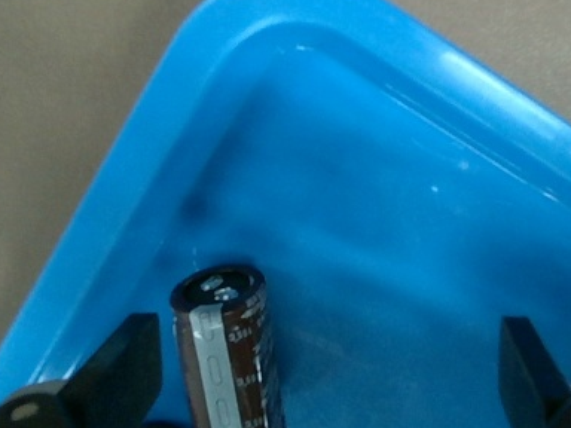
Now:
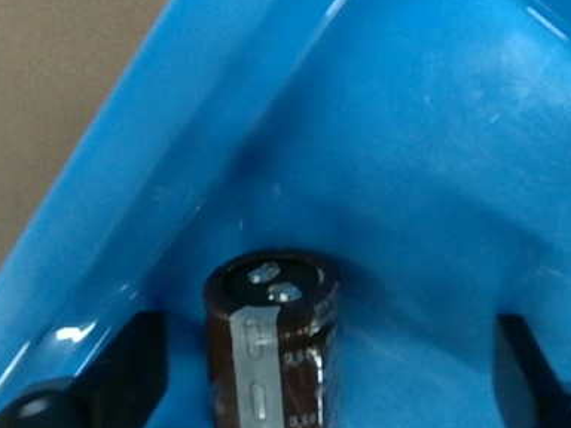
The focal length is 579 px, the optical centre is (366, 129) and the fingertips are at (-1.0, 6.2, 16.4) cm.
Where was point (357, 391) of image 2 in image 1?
[291, 363]
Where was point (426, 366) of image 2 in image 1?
[339, 340]
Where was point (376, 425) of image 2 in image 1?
[309, 388]
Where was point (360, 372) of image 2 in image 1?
[292, 348]
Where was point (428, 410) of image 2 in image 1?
[346, 373]
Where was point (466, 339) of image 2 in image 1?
[365, 317]
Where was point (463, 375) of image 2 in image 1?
[367, 345]
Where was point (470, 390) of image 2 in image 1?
[374, 357]
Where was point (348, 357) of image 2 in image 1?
[281, 338]
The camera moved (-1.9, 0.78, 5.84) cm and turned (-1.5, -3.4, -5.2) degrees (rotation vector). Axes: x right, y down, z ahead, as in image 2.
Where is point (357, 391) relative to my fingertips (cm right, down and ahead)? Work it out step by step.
In image 1: (291, 363)
Lens distortion: small
With the camera's turn undone = (291, 363) rotated by (1.5, 3.4, 5.2) degrees = (306, 338)
Disparity in y = 338 - 391 = -53 px
Pixels from centre = 338 - 129 = 209 px
Depth = (focal length × move down - pixels from centre × move ahead) / disparity = (579 × 0.78 - 209 × 5.84) / (-53) = (451.62 - 1220.56) / (-53) = -768.94 / (-53) = 14.5 cm
Right of the camera = (x - centre x) × depth / focal length = (357 - 366) × 14.5 / 579 = -0.2 cm
Down from the camera = (y - centre y) × depth / focal length = (391 - 129) × 14.5 / 579 = 6.6 cm
From the fingertips = (right, down, depth) - fingertips = (-0.2, 6.6, 14.5) - (-1.0, 6.2, 16.4) = (0.8, 0.4, -1.9) cm
Between the fingers? yes
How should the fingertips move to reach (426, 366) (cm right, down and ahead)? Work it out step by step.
In image 1: (339, 340)
Lens distortion: small
With the camera's turn undone = (339, 340) rotated by (1.5, 3.4, 5.2) degrees = (355, 321)
Disparity in x = 355 - 426 = -71 px
Pixels from centre = 355 - 366 = -11 px
Depth = (focal length × move right - pixels from centre × move ahead) / disparity = (579 × (-1.9) - (-11) × 5.84) / (-71) = (-1100.1 - (-64.24)) / (-71) = -1035.86 / (-71) = 14.6 cm
Right of the camera = (x - centre x) × depth / focal length = (426 - 366) × 14.6 / 579 = 1.5 cm
Down from the camera = (y - centre y) × depth / focal length = (366 - 129) × 14.6 / 579 = 6.0 cm
From the fingertips = (right, down, depth) - fingertips = (1.5, 6.0, 14.6) - (-1.0, 6.2, 16.4) = (2.5, -0.2, -1.8) cm
Between the fingers? maybe
